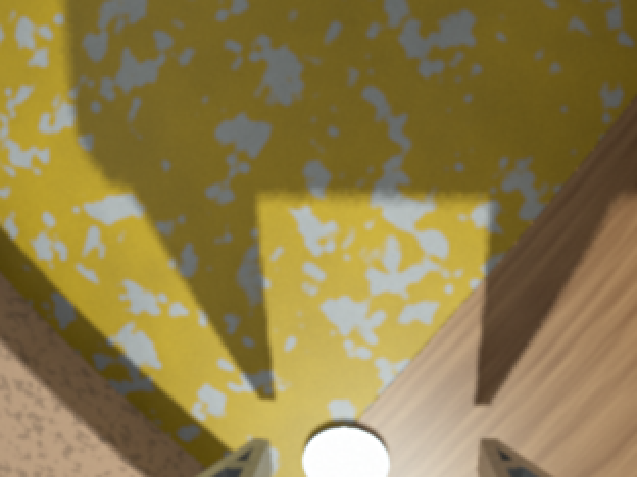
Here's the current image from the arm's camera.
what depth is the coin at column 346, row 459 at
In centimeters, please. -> 15.7cm
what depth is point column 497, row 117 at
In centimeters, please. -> 13.3cm
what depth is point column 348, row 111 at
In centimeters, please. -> 13.7cm
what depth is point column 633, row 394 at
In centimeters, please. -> 14.6cm
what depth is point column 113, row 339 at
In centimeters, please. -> 15.9cm
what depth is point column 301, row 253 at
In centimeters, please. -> 14.7cm
